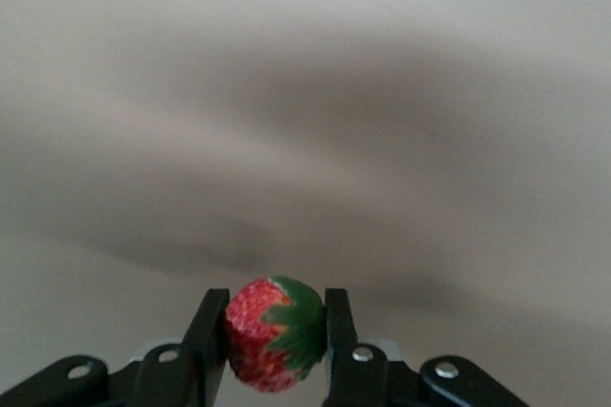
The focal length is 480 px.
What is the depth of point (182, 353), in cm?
11.7
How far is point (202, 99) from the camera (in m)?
0.175
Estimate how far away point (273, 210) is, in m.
0.184
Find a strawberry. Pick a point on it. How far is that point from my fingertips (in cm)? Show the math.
Where the fingertips would meet: pixel (275, 316), depth ≈ 16.4 cm
Strawberry: pixel (265, 333), depth ≈ 12.9 cm
Ahead = object depth − fingertip depth = 12.9 − 16.4 = -3.5 cm
Right of the fingertips ≈ -0.1 cm
Down from the fingertips ≈ -0.9 cm
Total distance = √(ahead² + right² + down²) = √((-3.5)² + (-0.1)² + (-0.9)²) = 3.6 cm
